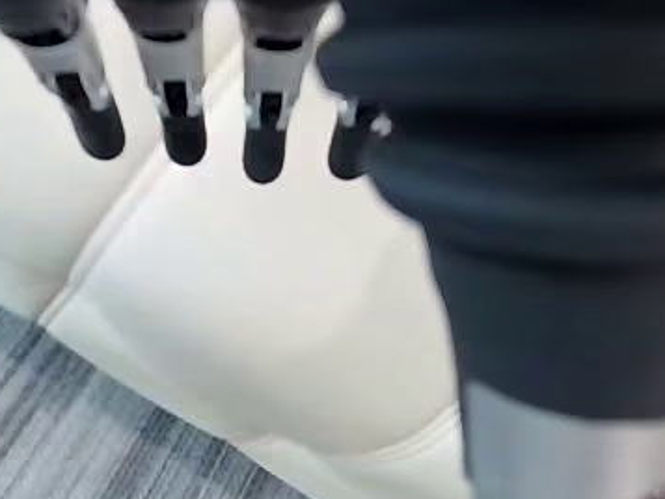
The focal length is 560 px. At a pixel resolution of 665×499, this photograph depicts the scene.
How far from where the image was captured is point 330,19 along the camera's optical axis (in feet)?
0.418

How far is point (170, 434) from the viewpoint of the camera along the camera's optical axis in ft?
1.918

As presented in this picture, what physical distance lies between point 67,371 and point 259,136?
0.487 meters

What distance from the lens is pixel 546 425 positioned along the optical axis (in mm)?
64

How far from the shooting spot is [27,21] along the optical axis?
8.0 cm

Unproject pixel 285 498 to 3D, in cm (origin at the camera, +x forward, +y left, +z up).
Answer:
(62.1, 5.3, -27.9)

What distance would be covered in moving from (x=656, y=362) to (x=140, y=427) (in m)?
0.595

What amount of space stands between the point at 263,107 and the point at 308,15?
83mm

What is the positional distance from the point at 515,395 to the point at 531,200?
0.023 metres

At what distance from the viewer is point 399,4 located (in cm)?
5.3

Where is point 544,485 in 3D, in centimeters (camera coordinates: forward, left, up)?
(6.8, -2.4, -2.7)

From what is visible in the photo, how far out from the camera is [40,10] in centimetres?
7.6

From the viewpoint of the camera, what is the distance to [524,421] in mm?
65

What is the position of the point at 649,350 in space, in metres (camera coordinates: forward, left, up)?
(0.058, -0.030, -0.010)

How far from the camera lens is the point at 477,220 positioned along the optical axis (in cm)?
5.6

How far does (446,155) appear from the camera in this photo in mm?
56
